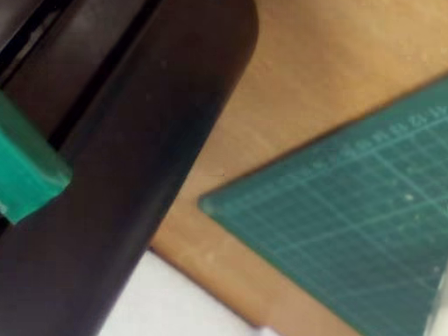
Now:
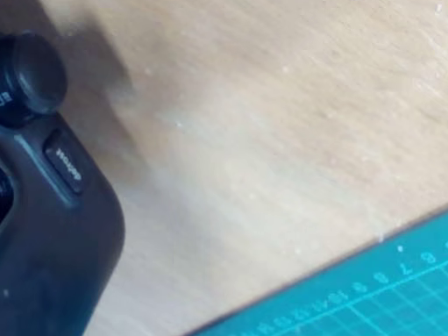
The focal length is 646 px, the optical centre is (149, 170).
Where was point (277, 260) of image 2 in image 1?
[402, 65]
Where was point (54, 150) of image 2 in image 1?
out of view
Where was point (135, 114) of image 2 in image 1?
out of view
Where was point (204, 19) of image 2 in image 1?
out of view
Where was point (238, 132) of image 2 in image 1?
out of view
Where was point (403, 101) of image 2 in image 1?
out of view
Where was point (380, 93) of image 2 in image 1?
out of view
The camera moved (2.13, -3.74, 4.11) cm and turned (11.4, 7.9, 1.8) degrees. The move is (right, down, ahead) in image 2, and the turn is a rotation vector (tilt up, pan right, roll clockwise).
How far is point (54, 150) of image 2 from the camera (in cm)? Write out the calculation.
In image 1: out of view, so can't triangulate
Depth ~ 29.0 cm
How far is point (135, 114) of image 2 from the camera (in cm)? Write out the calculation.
In image 1: out of view, so can't triangulate
Depth ~ 33.9 cm
